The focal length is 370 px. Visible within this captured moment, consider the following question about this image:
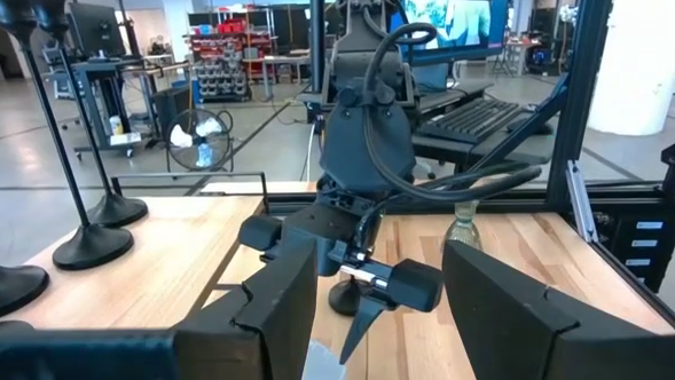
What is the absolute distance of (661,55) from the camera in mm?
3153

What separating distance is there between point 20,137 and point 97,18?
2210mm

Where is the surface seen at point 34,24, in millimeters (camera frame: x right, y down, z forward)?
(-244, -134, 304)

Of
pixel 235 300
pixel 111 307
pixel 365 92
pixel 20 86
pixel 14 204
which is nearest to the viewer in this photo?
pixel 235 300

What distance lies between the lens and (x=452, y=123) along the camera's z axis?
0.950 m

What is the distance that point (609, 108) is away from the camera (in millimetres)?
3448

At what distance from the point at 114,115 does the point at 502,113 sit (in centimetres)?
381.5

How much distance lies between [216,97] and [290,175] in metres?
2.602

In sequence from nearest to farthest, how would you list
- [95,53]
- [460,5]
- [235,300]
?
[235,300] < [460,5] < [95,53]

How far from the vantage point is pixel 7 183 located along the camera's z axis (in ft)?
10.691

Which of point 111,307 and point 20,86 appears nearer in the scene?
point 111,307

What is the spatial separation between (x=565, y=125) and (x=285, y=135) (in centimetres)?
375.7

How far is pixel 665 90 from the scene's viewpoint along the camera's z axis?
10.628 ft

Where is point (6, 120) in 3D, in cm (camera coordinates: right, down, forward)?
(-439.2, -92.0, 500.5)

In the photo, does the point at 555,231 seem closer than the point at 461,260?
No

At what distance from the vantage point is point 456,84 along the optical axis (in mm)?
1305

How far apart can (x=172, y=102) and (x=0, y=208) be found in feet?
5.383

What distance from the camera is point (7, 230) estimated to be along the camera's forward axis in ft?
8.352

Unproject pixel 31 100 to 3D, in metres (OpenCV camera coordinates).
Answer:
(-4.505, -1.326, 5.542)

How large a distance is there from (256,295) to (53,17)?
41.2cm

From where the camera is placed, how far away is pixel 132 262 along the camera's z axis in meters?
0.350

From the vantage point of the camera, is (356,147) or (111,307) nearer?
(356,147)

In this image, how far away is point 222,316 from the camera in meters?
0.063
